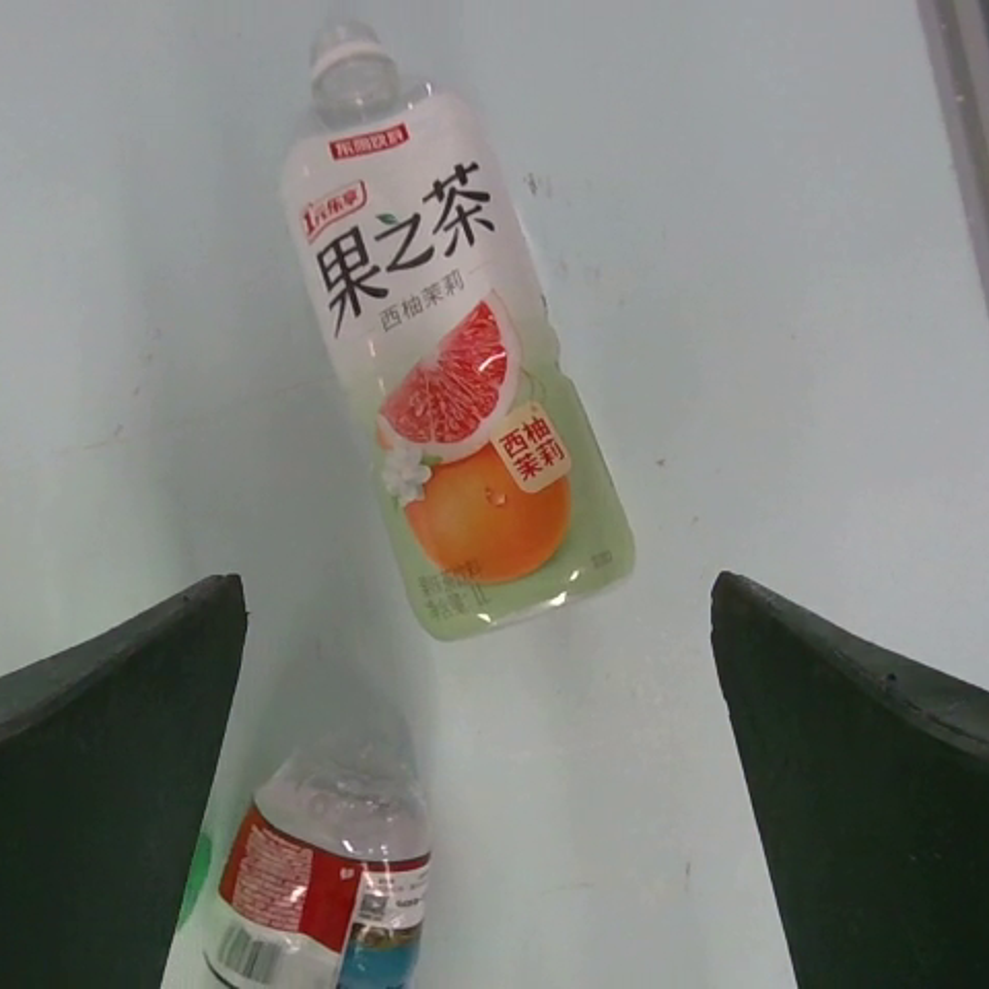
Query: which way to nudge the arm for the slim bottle at <318, 866>, left or right
Result: Left!
Query: Do you know how far the fingertips are from the wide bottle at <454, 351>?
Result: I'd put it at 12.3 centimetres.
